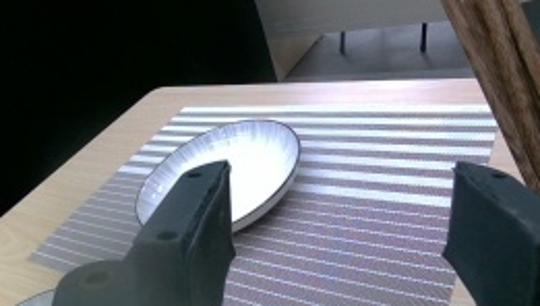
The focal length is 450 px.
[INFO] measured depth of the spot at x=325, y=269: 0.35 m
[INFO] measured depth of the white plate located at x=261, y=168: 0.49 m
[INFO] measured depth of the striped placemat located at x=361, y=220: 0.38 m
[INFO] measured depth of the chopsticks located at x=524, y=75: 0.18 m
